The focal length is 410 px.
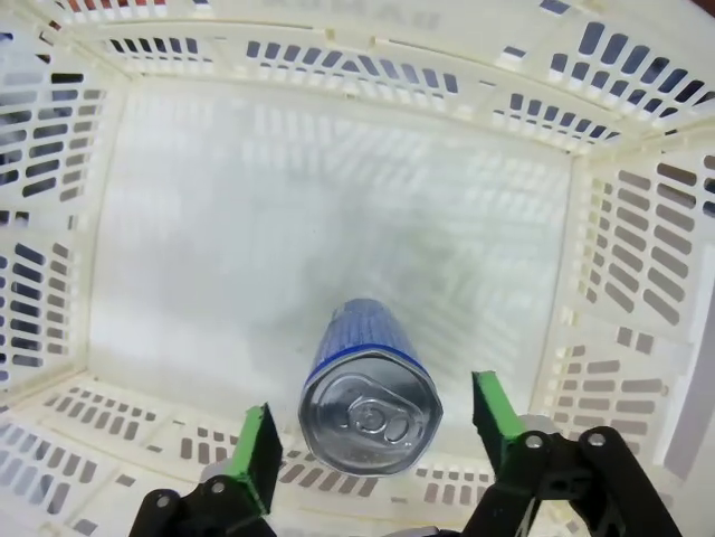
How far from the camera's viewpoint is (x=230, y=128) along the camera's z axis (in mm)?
250

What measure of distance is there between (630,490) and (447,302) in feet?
0.633

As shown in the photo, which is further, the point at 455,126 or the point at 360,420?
the point at 455,126

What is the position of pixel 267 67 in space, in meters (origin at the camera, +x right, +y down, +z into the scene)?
(-0.051, -0.127, 0.219)

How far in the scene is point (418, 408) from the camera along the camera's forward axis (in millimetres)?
140

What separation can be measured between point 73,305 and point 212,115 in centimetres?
16.4

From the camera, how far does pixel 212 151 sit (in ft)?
0.823

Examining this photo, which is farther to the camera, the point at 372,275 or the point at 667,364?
the point at 372,275

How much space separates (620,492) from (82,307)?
31.0cm

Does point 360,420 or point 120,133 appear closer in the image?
point 360,420

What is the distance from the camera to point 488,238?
26.2 cm

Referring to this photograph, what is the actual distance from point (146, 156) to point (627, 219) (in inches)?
12.56

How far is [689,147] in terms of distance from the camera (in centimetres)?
15.3

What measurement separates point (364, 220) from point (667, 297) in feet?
0.621

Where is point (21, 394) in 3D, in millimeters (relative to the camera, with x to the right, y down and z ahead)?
(-215, 76, 193)

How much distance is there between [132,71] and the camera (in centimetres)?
22.6

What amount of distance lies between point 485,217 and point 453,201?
25 mm

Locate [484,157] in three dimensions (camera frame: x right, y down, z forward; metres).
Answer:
(0.090, -0.081, 0.257)

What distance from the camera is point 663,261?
0.178 m

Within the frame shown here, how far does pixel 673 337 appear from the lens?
16.2 centimetres

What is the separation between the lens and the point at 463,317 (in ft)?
0.870
